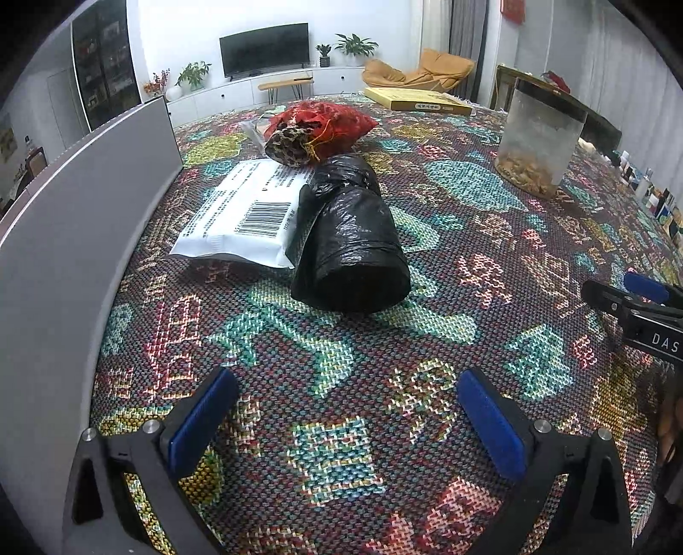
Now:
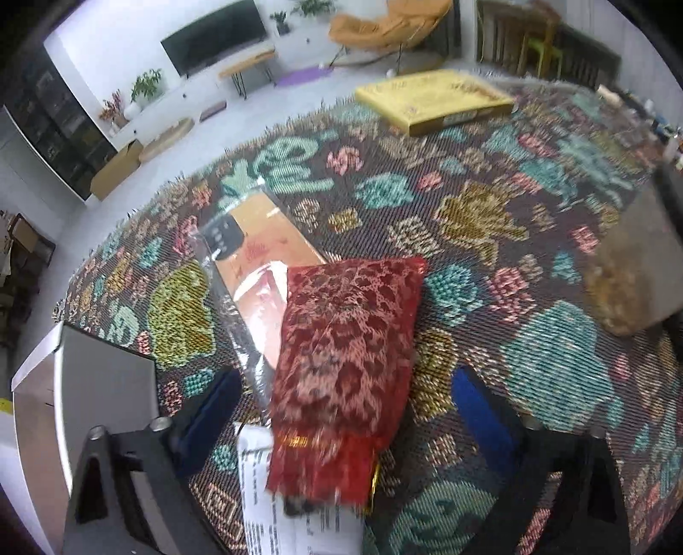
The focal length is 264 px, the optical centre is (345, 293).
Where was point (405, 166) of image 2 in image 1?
[382, 116]
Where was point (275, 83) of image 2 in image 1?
hidden
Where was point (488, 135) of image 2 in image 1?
[444, 117]
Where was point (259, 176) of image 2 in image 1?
hidden
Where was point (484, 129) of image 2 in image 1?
[443, 115]
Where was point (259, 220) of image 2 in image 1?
hidden
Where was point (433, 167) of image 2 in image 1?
[399, 117]
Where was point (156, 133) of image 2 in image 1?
[188, 121]
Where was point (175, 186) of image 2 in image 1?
[227, 113]
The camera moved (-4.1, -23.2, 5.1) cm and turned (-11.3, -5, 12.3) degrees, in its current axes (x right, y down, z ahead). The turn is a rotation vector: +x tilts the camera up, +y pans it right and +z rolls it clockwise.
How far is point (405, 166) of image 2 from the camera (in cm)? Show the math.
Match in image 1: (382, 116)
Lens distortion: too large to triangulate
Estimated depth ≈ 23.1 cm
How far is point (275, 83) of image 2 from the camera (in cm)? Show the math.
Match in image 1: hidden, so can't triangulate
Estimated depth ≈ 166.3 cm
